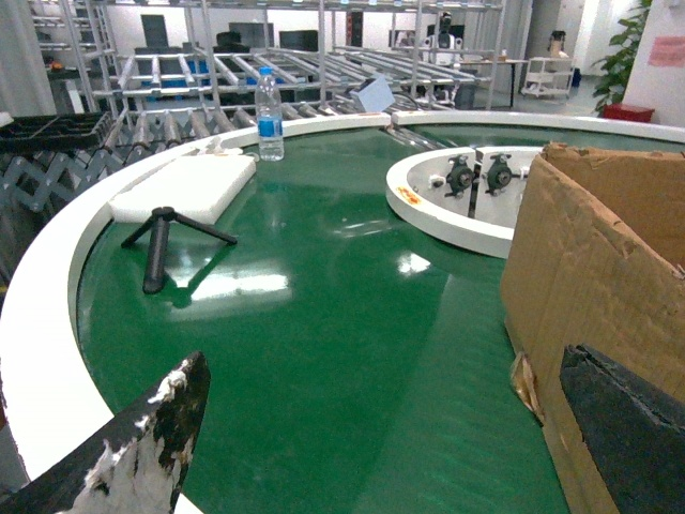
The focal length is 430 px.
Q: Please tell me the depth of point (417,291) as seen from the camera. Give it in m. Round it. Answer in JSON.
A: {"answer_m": 0.56}
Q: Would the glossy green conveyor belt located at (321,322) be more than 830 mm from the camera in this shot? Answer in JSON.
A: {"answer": false}
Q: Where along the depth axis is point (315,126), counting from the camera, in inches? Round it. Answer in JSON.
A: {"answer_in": 52}
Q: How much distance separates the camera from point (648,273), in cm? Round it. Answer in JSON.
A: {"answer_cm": 22}
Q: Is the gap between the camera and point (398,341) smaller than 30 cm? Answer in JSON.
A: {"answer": false}
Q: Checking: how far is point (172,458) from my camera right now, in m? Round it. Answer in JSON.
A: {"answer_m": 0.08}
